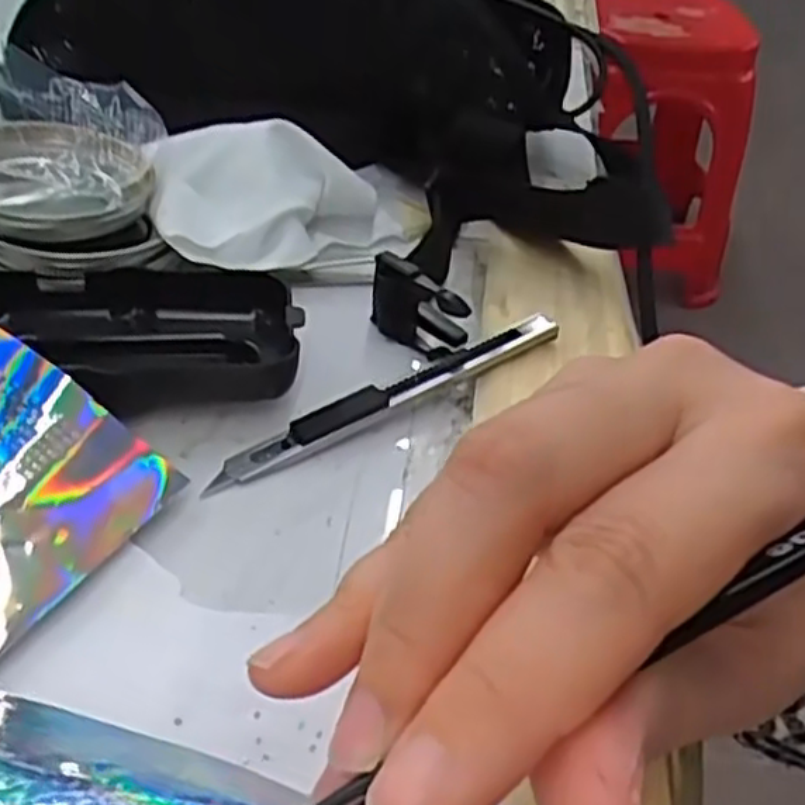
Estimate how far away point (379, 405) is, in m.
0.30
